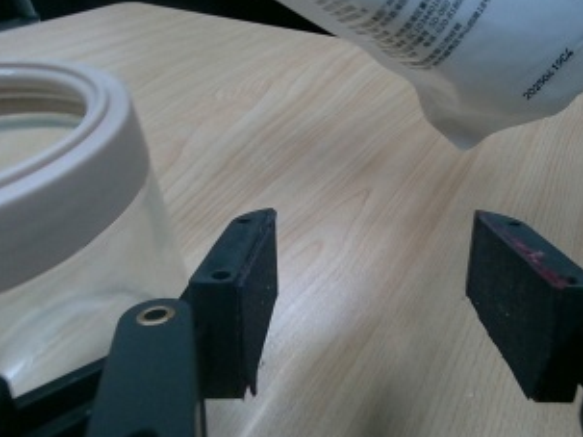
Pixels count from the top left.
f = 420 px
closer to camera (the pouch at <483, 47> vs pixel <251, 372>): pixel <251, 372>
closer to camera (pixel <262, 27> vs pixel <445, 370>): pixel <445, 370>
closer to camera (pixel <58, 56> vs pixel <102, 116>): pixel <102, 116>
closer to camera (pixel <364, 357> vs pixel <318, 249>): pixel <364, 357>
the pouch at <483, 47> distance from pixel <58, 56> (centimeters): 40.3
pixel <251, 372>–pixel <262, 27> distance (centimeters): 45.5
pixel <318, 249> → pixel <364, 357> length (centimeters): 5.8
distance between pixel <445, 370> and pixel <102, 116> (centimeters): 12.9
